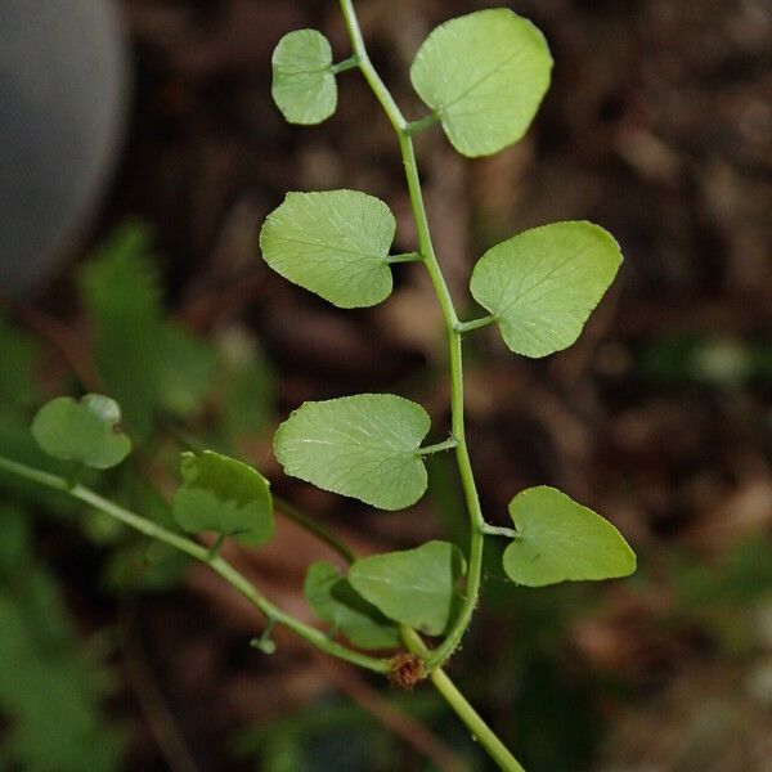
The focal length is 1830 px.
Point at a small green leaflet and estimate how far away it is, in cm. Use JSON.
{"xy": [358, 448], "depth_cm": 20.6}
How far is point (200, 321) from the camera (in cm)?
50.8
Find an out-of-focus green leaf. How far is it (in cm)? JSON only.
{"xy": [128, 324], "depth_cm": 37.7}
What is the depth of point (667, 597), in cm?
48.0
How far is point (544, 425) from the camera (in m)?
0.520
